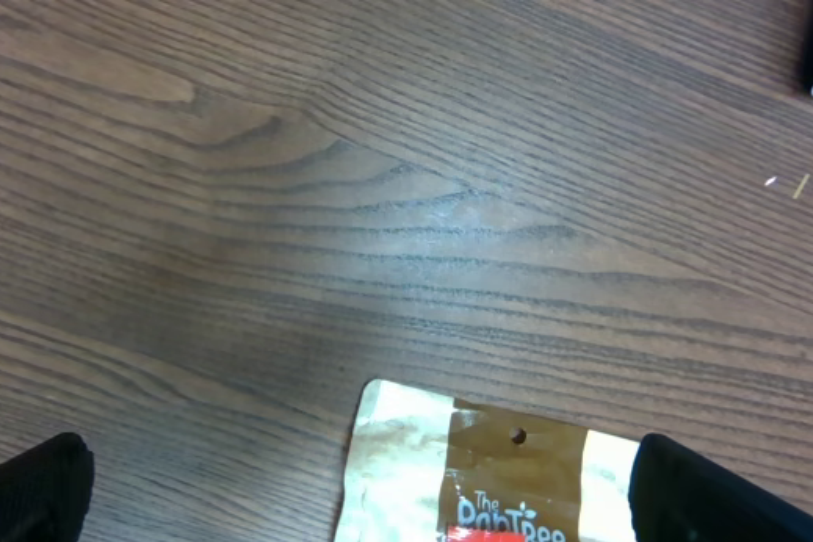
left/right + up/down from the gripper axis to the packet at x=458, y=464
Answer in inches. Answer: It's 2.0 inches to the right and 4.5 inches down in the gripper's frame.
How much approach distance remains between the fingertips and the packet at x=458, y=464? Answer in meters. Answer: Around 0.112 meters forward.
